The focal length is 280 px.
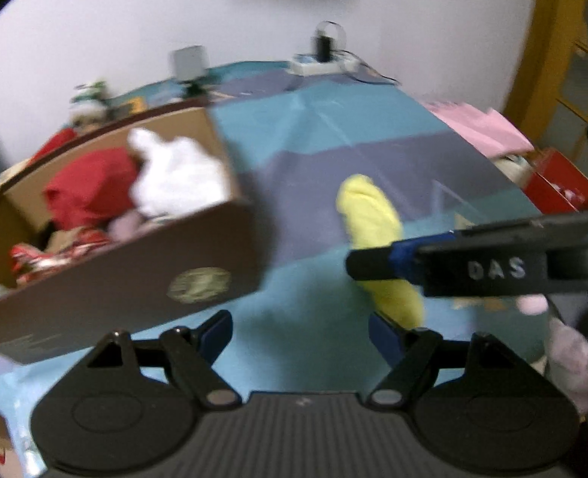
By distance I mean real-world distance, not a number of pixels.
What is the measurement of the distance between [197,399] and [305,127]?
16.70 inches

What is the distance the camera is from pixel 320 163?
36.0cm

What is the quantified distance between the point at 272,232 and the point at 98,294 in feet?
0.579

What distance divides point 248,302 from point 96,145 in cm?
26.1

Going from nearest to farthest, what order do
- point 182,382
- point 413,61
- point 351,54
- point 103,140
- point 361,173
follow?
point 182,382 < point 103,140 < point 361,173 < point 351,54 < point 413,61

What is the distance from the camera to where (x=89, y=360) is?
0.206 ft

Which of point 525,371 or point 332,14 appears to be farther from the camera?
point 332,14

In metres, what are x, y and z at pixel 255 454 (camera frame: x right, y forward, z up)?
(-0.007, 0.039, -0.038)

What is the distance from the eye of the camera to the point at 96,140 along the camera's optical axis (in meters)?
0.259

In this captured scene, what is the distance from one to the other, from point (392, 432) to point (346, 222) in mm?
257

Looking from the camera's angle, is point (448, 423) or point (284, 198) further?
point (284, 198)

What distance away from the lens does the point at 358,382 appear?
19.1 centimetres

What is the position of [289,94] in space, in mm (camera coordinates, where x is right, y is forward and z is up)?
(-10, 498, 283)

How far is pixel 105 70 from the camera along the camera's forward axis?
1.487ft

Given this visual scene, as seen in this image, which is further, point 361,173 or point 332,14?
point 332,14

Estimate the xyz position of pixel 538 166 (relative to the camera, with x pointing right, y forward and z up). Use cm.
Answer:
(47.9, 38.1, 14.9)

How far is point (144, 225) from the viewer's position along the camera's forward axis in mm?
263

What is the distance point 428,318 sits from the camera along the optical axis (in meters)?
0.221

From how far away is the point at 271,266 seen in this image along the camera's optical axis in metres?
0.260

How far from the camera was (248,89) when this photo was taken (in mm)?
541

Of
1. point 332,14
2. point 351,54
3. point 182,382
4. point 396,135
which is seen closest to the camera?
point 182,382

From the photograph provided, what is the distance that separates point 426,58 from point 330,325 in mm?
920

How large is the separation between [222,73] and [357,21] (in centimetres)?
38.7
